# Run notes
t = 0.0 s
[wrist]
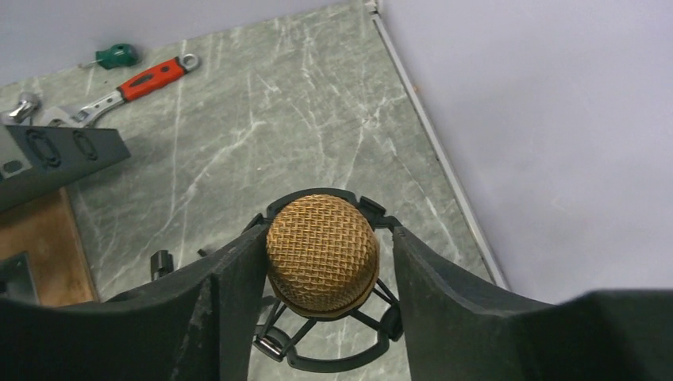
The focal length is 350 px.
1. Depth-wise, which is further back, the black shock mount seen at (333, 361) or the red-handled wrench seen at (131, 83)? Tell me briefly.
It's the red-handled wrench.
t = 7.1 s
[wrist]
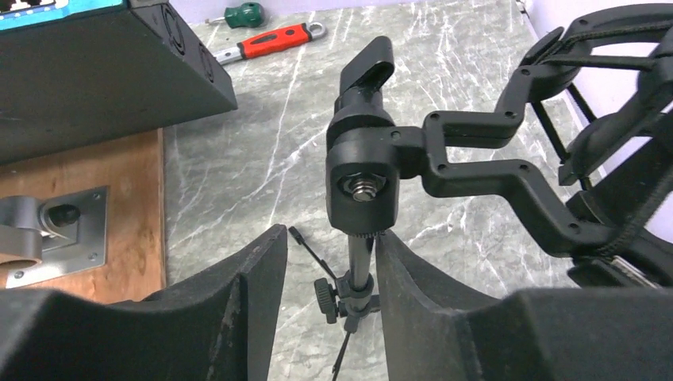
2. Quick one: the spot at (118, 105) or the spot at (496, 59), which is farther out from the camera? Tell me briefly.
The spot at (496, 59), I'd say.
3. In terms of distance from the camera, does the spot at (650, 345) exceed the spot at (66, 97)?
Nope.
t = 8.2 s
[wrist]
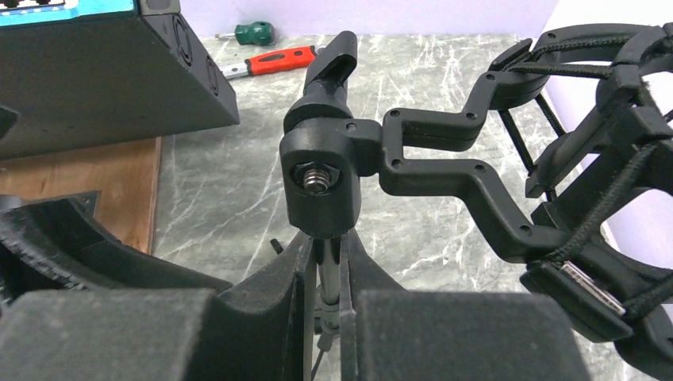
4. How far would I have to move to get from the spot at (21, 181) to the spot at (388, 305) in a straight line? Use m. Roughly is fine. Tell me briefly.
Around 0.54m, point to point.
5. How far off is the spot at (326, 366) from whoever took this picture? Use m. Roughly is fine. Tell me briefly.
Somewhere near 0.33m.
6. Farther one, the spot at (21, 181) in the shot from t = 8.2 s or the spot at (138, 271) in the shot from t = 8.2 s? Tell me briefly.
The spot at (21, 181) in the shot from t = 8.2 s is further.
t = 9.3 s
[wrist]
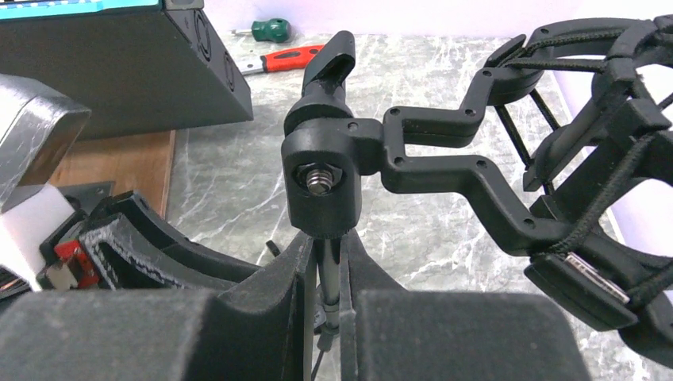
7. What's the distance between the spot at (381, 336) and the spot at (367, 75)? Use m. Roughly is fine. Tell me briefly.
approx 0.52m
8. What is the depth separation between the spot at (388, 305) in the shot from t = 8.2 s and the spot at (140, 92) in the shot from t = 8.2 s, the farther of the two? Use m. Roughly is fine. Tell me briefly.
That's about 0.24m.
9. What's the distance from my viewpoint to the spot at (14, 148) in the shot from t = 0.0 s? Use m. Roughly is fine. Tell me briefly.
The depth is 0.24m.
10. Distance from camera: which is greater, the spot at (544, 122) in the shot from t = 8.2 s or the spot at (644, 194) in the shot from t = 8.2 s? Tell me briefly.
Farther: the spot at (544, 122) in the shot from t = 8.2 s
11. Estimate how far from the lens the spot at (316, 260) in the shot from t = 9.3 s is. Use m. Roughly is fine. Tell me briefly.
0.13m, roughly.
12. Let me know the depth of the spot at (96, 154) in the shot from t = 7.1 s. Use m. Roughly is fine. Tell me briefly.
Around 0.43m.
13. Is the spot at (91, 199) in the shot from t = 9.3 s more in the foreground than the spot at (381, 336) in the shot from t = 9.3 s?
Nope.
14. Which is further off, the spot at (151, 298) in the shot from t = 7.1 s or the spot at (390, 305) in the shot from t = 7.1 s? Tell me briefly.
The spot at (390, 305) in the shot from t = 7.1 s, it's more distant.
